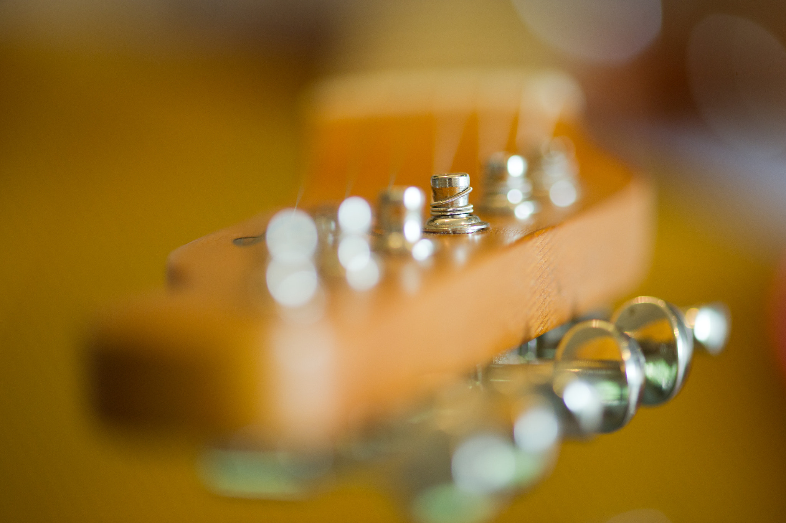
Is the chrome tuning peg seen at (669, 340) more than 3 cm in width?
no

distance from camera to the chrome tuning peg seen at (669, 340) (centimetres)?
20.0 cm

